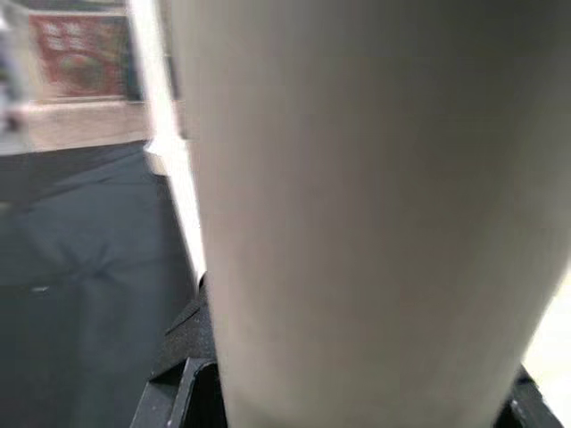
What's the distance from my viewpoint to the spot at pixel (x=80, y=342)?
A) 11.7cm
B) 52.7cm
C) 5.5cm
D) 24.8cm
D)
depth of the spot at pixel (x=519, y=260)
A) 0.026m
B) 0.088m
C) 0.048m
C)
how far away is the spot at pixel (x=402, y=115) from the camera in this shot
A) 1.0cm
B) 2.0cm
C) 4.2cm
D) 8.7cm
C)
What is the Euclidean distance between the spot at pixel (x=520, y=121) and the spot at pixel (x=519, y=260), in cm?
1.8cm
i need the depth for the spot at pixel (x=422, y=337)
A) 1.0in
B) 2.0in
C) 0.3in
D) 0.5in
B)
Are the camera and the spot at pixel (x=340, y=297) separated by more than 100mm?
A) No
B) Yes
A)
